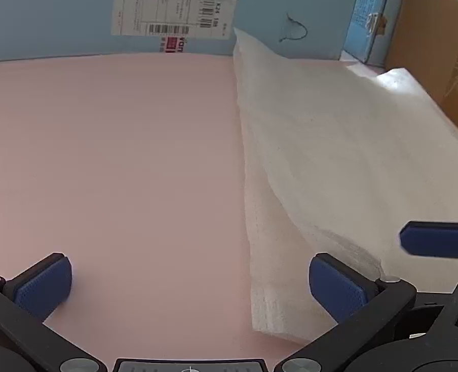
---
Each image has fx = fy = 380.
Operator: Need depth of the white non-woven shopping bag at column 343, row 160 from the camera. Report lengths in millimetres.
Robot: Around 273 mm.
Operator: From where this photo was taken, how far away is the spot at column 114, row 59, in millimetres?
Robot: Around 339 mm.
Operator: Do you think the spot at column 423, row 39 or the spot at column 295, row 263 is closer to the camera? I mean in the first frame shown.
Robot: The spot at column 295, row 263.
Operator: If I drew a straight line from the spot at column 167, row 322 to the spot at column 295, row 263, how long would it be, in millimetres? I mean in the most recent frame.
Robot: Around 71 mm.
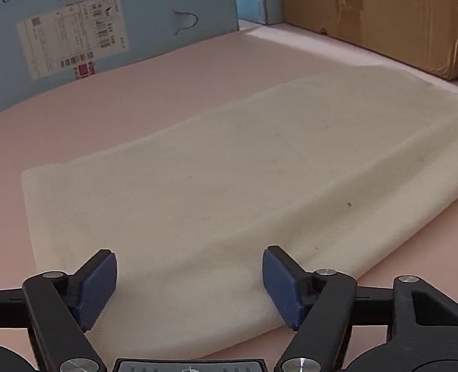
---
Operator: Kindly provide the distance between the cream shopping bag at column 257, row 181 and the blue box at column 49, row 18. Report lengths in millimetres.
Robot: Around 331 mm.
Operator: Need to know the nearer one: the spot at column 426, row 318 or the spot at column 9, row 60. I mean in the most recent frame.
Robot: The spot at column 426, row 318.
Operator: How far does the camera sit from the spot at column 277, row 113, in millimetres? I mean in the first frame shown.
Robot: Around 311 mm.
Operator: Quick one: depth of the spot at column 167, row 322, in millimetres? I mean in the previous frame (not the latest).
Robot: Around 144 mm.
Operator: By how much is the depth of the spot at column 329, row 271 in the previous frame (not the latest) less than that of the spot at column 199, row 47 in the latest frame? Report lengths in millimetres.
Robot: 347 mm.
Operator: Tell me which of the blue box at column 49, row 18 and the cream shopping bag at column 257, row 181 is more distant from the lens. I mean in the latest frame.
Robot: The blue box.
